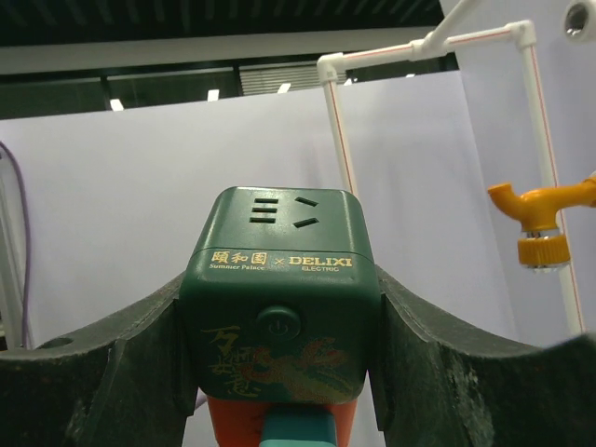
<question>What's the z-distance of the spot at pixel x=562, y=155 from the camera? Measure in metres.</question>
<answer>0.638 meters</answer>
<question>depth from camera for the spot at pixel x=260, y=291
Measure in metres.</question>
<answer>0.097 meters</answer>
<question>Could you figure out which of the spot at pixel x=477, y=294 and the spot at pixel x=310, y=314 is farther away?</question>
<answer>the spot at pixel x=477, y=294</answer>
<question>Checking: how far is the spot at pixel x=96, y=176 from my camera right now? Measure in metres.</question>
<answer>0.679 meters</answer>
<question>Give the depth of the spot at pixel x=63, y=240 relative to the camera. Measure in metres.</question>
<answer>0.664 meters</answer>
